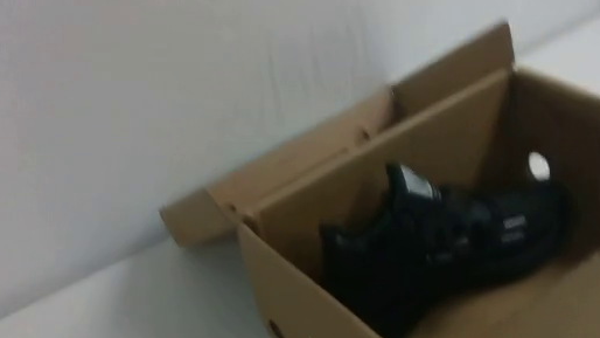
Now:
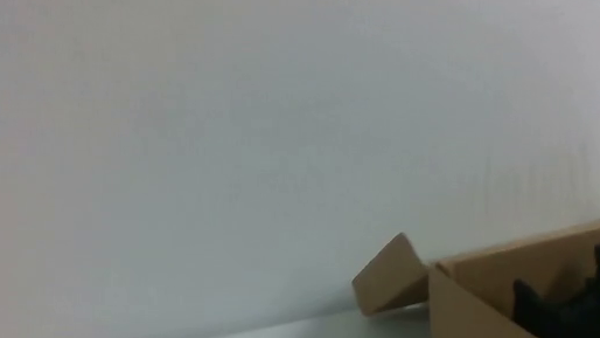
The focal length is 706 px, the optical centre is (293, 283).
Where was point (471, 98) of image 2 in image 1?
[246, 5]
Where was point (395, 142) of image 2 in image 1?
[176, 65]
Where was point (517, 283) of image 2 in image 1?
[322, 226]
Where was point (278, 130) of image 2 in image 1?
[43, 78]
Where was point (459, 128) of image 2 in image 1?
[240, 37]
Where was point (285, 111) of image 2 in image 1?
[46, 56]
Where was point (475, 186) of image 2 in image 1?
[267, 92]
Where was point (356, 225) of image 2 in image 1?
[153, 157]
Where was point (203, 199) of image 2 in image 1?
out of view
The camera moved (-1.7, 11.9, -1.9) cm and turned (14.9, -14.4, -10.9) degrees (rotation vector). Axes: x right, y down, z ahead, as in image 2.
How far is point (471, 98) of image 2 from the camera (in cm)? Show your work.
Same point in image 1: (246, 5)
Lens distortion: small
Corrected for the turn = (246, 5) rotated by (-14.9, 14.4, 10.9) degrees = (457, 210)
Disparity in y = 210 - 98 = 112 px
Pixels from centre = 210 - 283 = -73 px
Depth = (focal length * move down - pixels from centre * move ahead) / disparity = (706 * 11.9 - (-73) * (-1.9)) / 112 = (8401.4 - 138.7) / 112 = 8262.7 / 112 = 73.8 cm
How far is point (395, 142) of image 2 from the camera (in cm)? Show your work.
Same point in image 1: (176, 65)
Lens distortion: small
Corrected for the turn = (176, 65) rotated by (-14.9, 14.4, 10.9) degrees = (380, 255)
Disparity in y = 255 - 142 = 113 px
Pixels from centre = 255 - 283 = -28 px
Depth = (focal length * move down - pixels from centre * move ahead) / disparity = (706 * 11.9 - (-28) * (-1.9)) / 113 = (8401.4 - 53.2) / 113 = 8348.2 / 113 = 73.9 cm
